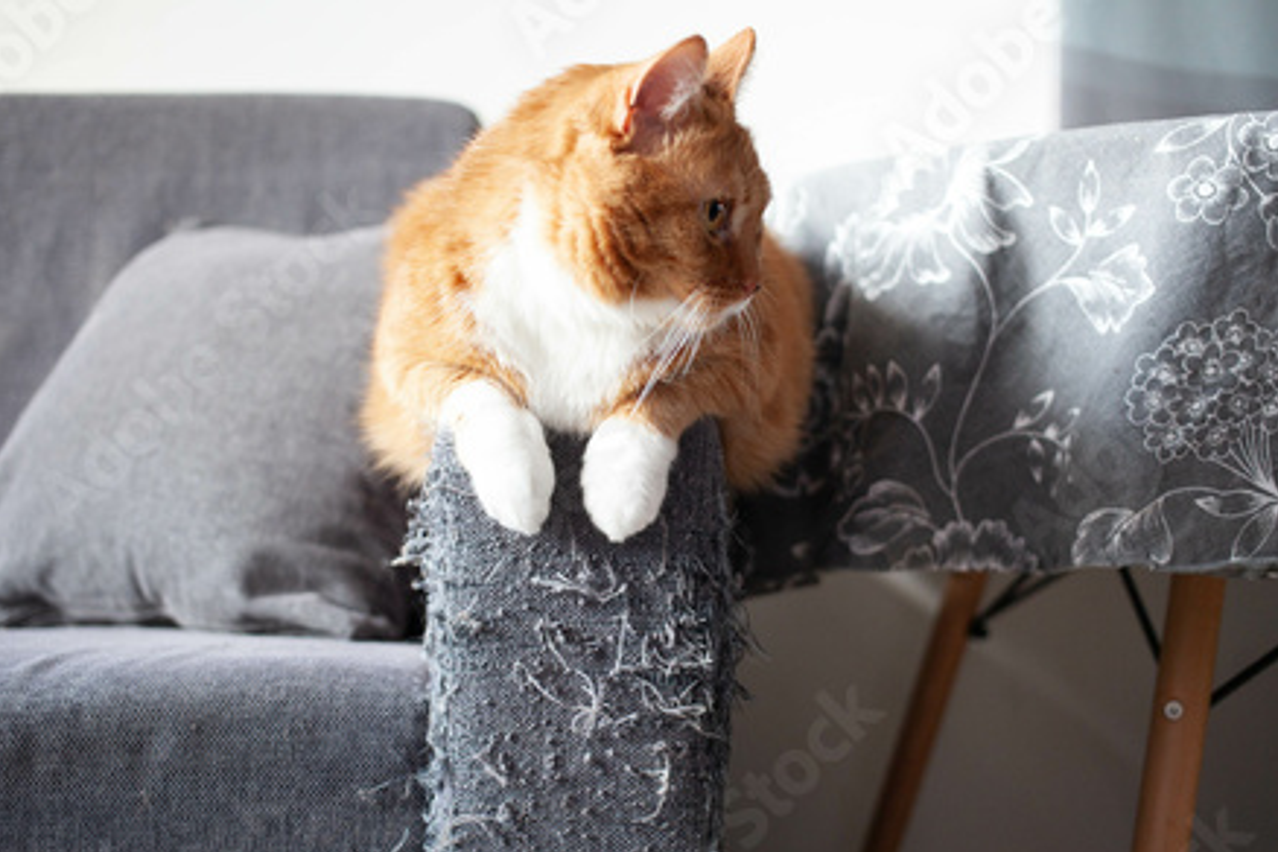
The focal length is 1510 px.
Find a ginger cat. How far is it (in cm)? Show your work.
Pixel: (596, 299)
Edge pixels: (415, 485), (748, 30)
Apparent size = √((748 − 415)² + (485 − 30)²) = 564 px
Actual size ≈ 27.0 cm
Depth = focal length × actual size / apparent size = 1510 × 27.0 / 564 = 72.3 cm
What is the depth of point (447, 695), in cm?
67.2
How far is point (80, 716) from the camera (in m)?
0.676
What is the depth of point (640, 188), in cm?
69.8
